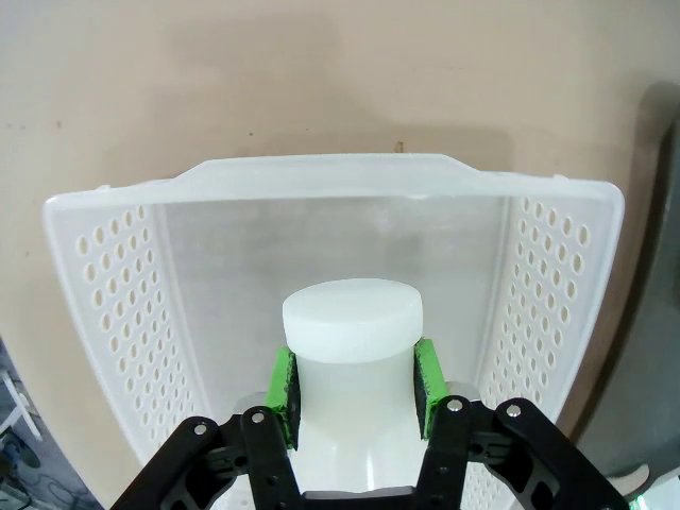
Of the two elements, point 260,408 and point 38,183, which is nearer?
point 260,408

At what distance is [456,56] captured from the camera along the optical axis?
0.518 feet

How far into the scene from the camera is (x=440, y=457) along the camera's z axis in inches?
3.32

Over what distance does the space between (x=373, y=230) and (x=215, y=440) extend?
0.13 meters

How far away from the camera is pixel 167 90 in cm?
16.2

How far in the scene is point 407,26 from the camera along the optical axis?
0.15m

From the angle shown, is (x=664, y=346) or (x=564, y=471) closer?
(x=564, y=471)

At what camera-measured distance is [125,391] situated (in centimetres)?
15.5

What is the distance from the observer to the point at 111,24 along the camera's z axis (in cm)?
14.6

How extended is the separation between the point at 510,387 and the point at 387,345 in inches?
4.42

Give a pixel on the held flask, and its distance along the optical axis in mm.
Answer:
(353,361), 124 mm

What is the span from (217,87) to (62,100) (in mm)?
95

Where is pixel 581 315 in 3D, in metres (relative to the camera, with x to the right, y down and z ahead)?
(0.097, 0.022, 0.132)

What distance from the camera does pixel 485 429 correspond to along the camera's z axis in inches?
3.85

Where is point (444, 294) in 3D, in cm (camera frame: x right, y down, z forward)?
(5.8, 1.9, 20.7)

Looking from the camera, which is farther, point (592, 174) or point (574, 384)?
point (574, 384)

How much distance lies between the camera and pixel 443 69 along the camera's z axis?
16.1 centimetres

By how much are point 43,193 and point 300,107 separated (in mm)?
165
